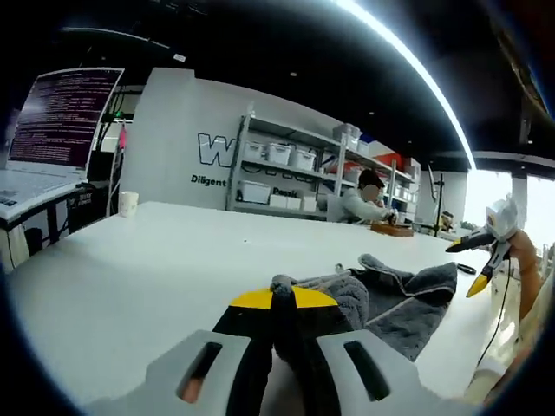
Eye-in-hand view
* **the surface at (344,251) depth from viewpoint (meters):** 0.58
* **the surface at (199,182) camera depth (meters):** 2.49
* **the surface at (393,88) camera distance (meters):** 2.02
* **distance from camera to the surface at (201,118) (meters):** 2.37
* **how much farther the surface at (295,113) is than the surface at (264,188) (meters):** 0.44
